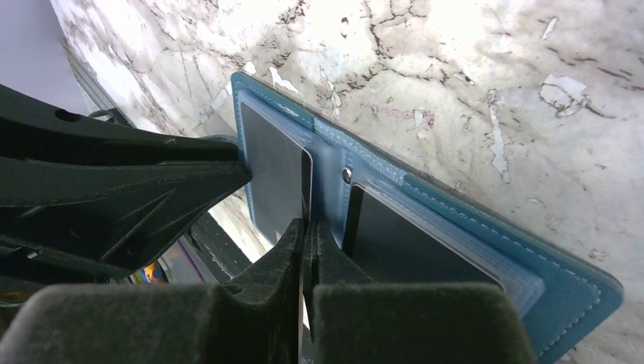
(1) Imagine someone sliding the grey card at (277, 178) over to the black card at (411, 246). Right or left, in the image?
(a) left
(b) right
Solution: b
(2) With the black card at (411, 246) as the fixed target, is the grey card at (277, 178) moved down or up in the image?
(a) down
(b) up
Solution: a
(3) To get to the black card at (411, 246), which way along the depth axis does the grey card at (277, 178) move, closer to the camera or farther from it?
(a) closer
(b) farther
Solution: a
